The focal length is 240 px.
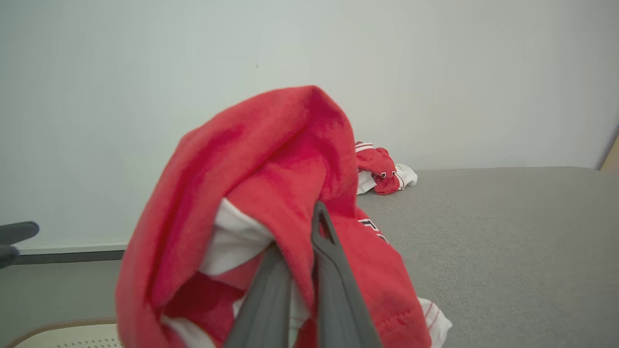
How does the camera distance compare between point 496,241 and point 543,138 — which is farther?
point 543,138

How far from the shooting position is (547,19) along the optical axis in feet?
2.113

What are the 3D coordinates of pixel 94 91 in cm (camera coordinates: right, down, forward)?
(-54.3, -25.7, 56.5)

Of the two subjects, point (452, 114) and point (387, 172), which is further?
point (452, 114)

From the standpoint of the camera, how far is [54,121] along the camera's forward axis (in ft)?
1.890

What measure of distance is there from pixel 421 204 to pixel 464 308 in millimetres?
216

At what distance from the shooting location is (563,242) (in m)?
0.332

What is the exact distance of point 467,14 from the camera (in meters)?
0.615

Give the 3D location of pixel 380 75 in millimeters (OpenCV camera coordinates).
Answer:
(203, -333, 658)

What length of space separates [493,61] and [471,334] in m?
0.818

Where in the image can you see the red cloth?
(271, 169)

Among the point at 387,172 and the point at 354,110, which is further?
the point at 354,110

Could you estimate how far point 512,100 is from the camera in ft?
2.449

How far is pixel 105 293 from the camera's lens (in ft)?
2.200

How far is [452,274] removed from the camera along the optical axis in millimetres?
287

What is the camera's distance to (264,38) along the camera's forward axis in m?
0.579

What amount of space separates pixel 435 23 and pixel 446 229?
23.32 inches

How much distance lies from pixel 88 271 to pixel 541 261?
1.146 m
